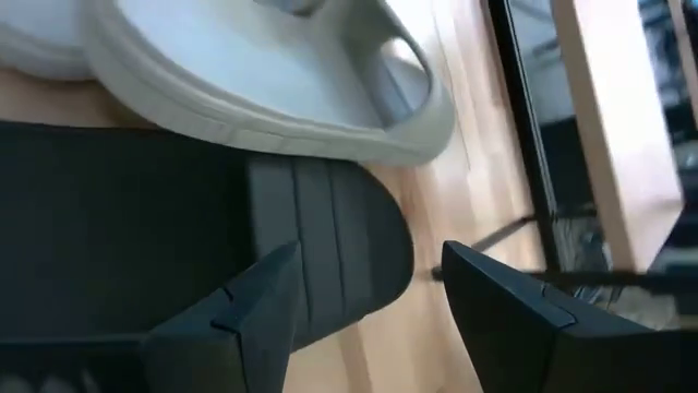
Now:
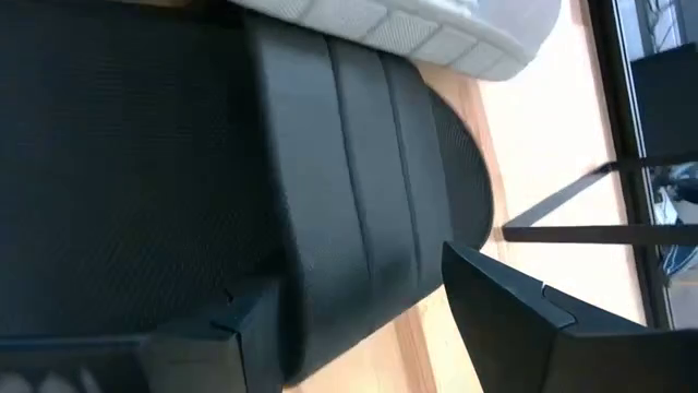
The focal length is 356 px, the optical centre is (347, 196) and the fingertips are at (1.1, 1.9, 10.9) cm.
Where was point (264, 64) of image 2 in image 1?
[252, 178]
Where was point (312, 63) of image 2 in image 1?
[280, 173]
